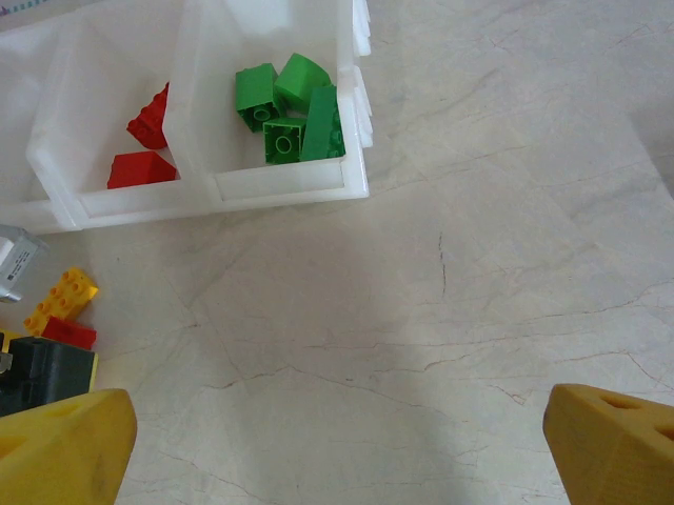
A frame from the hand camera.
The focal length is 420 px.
Q1. which one closer to camera, the surface at x=59, y=420 or the surface at x=387, y=279?
[A] the surface at x=59, y=420
[B] the surface at x=387, y=279
A1. A

Q2. What's the straight distance from the surface at x=32, y=183 over to the surface at x=387, y=279?
[A] 37 cm
[B] 12 cm
[C] 7 cm
[D] 21 cm
A2. A

Q3. Which of the surface at x=32, y=183 and the surface at x=504, y=351 is at the greater distance from the camera?
[A] the surface at x=504, y=351
[B] the surface at x=32, y=183
A3. B

